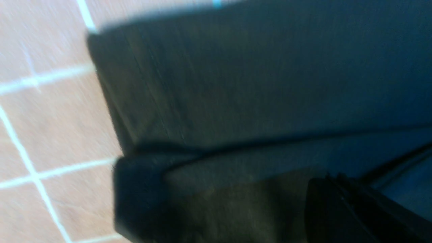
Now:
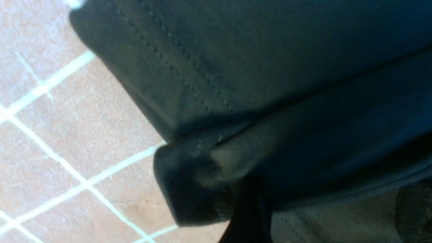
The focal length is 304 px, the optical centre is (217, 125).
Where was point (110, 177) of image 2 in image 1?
[59, 175]
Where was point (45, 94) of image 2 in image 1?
[34, 87]
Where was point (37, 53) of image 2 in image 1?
[43, 53]
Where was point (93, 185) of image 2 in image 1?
[40, 179]
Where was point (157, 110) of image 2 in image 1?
[127, 127]
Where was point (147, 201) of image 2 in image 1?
[85, 207]
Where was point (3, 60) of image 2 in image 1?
[10, 49]
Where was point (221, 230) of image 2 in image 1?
out of view
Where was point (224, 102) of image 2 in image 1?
[184, 136]
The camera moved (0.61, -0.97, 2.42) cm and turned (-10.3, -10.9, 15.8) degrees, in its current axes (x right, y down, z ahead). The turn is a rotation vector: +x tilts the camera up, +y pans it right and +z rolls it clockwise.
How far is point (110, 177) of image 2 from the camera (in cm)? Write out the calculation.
Match in image 1: (59, 175)
Lens distortion: small
Without the rotation = (59, 175) rotated by (10.3, 10.9, -15.8) degrees = (139, 149)
Disparity in x = 139 - 110 = 29 px
Pixels from centre = 139 - 217 = -78 px
Depth = (focal length · move right - pixels from centre · move ahead) / disparity = (304 · 0.61 - (-78) · 2.42) / 29 = (185.44 - (-188.76)) / 29 = 374.2 / 29 = 12.9 cm
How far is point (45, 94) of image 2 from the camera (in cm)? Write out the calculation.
Match in image 1: (34, 87)
Lens distortion: small
Without the rotation = (34, 87) rotated by (10.3, 10.9, -15.8) degrees = (92, 77)
Disparity in x = 92 - 45 = 47 px
Pixels from centre = 92 - 217 = -125 px
Depth = (focal length · move right - pixels from centre · move ahead) / disparity = (304 · 0.61 - (-125) · 2.42) / 47 = (185.44 - (-302.5)) / 47 = 487.94 / 47 = 10.4 cm
